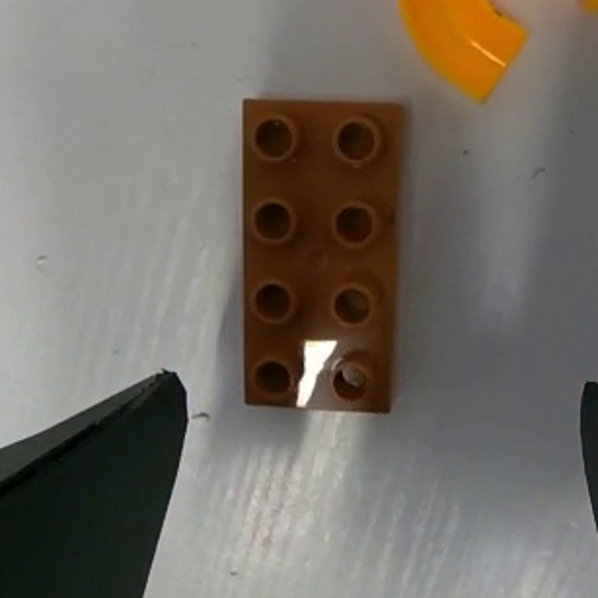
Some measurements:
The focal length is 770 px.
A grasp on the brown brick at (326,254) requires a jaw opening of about 0.032m.
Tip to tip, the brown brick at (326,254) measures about 0.062m.
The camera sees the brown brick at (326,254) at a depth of 0.155m.
